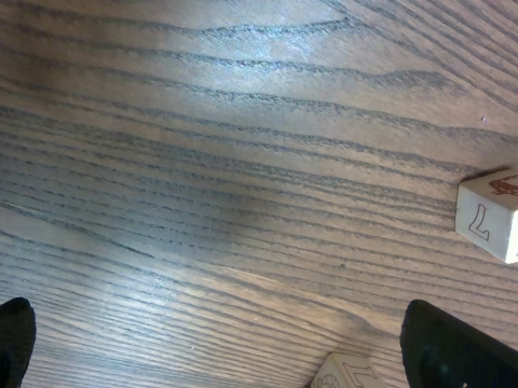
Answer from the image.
[request] Compute the left/right, up/down and forward/back components of the move to the pale block located at (507,199), in the hand frame.
1) right by 13 centimetres, up by 0 centimetres, forward by 7 centimetres 2) left by 13 centimetres, up by 0 centimetres, forward by 7 centimetres
[reply] 1)
